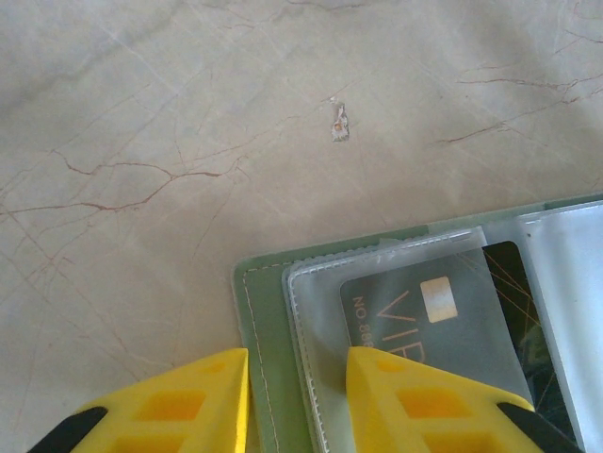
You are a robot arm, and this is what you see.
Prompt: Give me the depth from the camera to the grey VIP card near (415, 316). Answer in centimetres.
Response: 10 cm.

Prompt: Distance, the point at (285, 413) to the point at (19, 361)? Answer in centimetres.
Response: approx 6 cm

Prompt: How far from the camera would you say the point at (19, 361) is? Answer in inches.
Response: The point at (19, 361) sits about 3 in away.

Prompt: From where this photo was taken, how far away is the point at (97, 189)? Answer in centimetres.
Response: Estimated at 9 cm.

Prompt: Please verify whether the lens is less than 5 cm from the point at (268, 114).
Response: No.

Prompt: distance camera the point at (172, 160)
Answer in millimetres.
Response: It's about 95 mm away.

